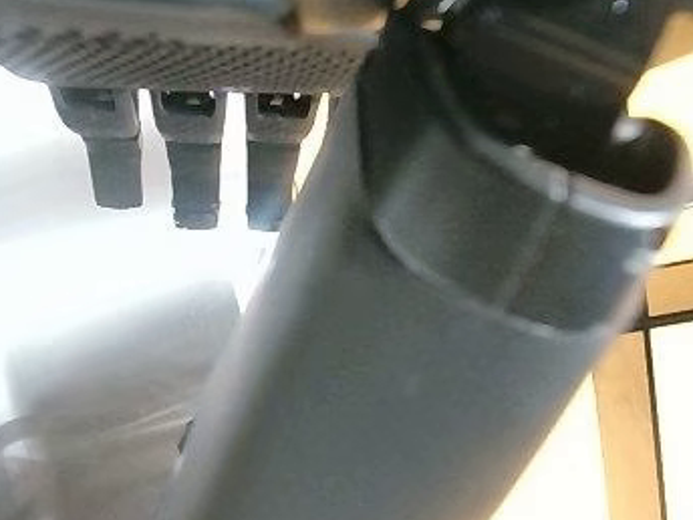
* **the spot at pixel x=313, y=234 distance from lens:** 62 millimeters
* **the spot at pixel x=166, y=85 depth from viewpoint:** 89 millimeters
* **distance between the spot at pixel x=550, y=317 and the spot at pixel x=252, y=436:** 34 millimeters
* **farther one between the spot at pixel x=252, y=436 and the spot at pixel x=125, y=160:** the spot at pixel x=125, y=160
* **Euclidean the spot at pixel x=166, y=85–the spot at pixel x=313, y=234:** 43 millimeters
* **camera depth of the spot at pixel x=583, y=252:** 56 millimeters
